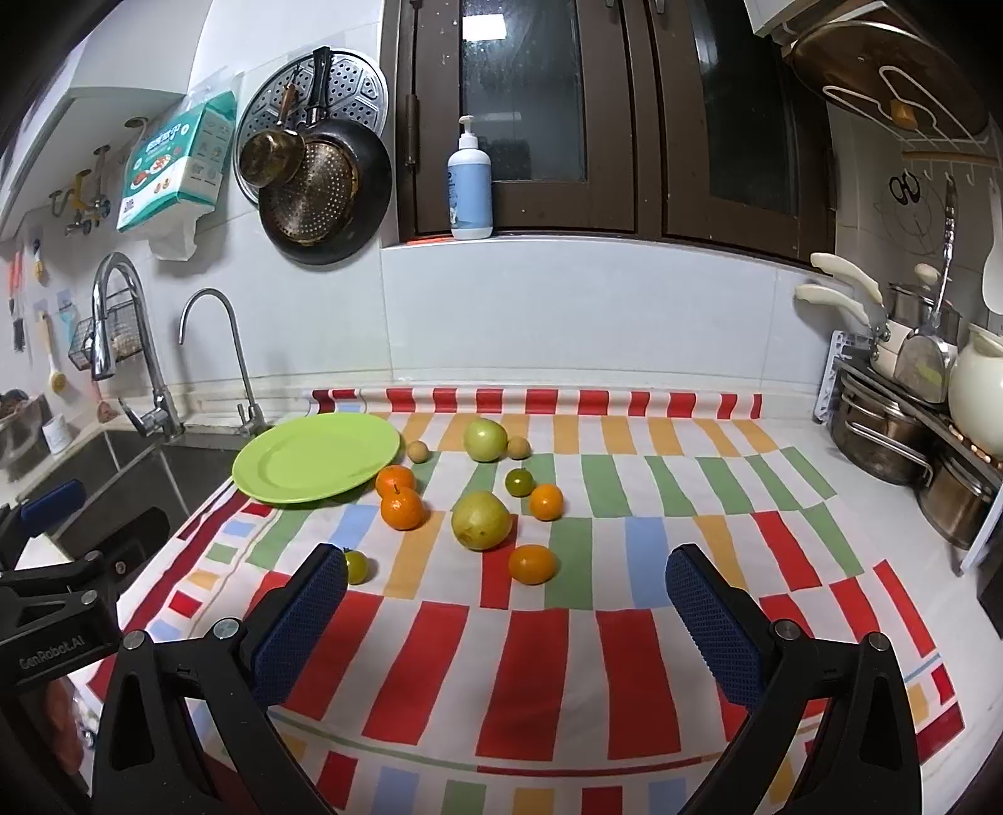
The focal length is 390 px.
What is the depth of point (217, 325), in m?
0.546
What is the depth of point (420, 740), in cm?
16.6
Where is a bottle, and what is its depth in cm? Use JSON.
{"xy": [468, 171], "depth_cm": 42.5}
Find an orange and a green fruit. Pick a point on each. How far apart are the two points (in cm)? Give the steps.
Orange: at (531, 564), depth ≈ 27.3 cm
Green fruit: at (482, 521), depth ≈ 29.6 cm
Difference in the image plane ≈ 4.6 cm
Depth difference = 29.6 - 27.3 = 2.3 cm
Straight-line distance = sqrt(difference in the image plane^2 + depth difference^2) = sqrt(4.6^2 + 2.3^2) = 5.1 cm
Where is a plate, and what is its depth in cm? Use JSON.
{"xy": [318, 456], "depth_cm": 44.5}
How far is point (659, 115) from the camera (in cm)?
40.3
